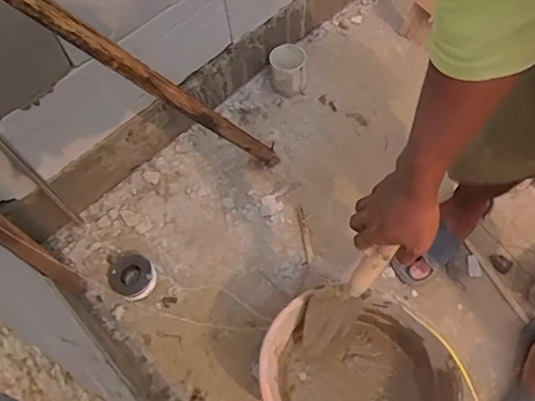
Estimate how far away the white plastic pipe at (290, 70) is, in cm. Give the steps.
Opposite edges: (287, 43), (287, 98)
Real size ≈ 13.8 cm
Apparent size = 98 − 43 = 55 px
Focal length ≈ 520 px
Depth = focal length × real size ÷ apparent size = 520 × 13.8 ÷ 55 = 130.5 cm
